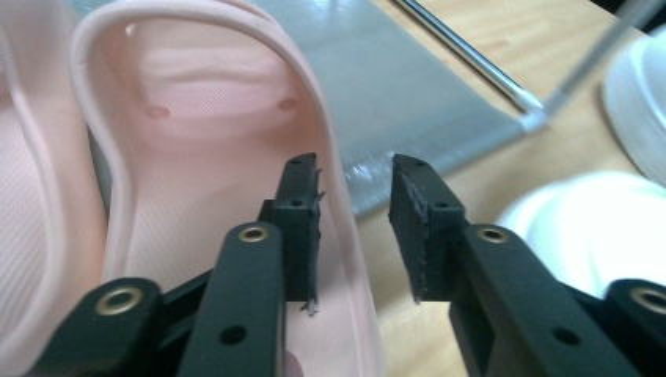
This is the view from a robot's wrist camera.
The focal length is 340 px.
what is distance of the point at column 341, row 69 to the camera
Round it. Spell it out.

twenty-three centimetres

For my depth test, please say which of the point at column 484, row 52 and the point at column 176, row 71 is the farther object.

the point at column 484, row 52

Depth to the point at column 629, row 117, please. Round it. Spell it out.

twenty-two centimetres

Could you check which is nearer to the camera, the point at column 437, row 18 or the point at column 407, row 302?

the point at column 407, row 302

